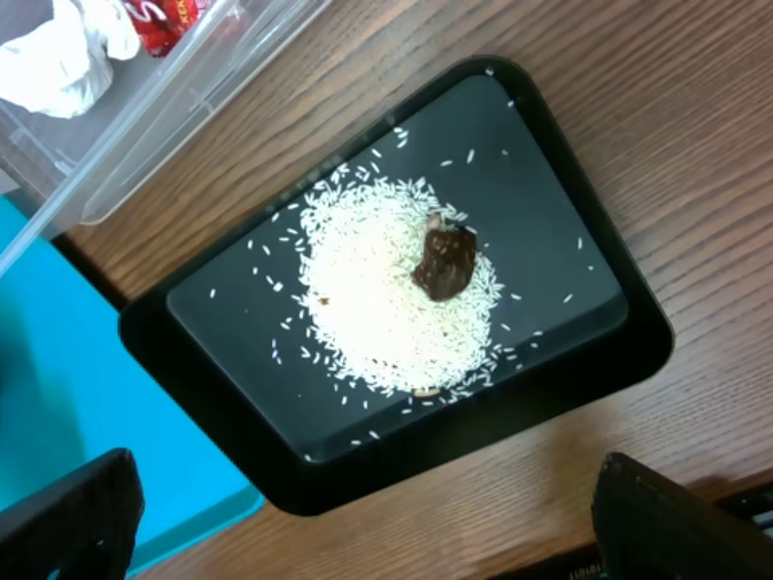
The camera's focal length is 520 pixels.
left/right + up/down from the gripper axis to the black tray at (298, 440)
Left by 5.0 centimetres and down by 19.0 centimetres
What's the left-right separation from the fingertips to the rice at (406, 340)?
Right by 2.5 centimetres
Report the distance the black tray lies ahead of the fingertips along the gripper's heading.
Approximately 23.0 centimetres
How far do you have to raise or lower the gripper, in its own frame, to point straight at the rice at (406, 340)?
Down by 9.6 centimetres
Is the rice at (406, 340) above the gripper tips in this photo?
Yes
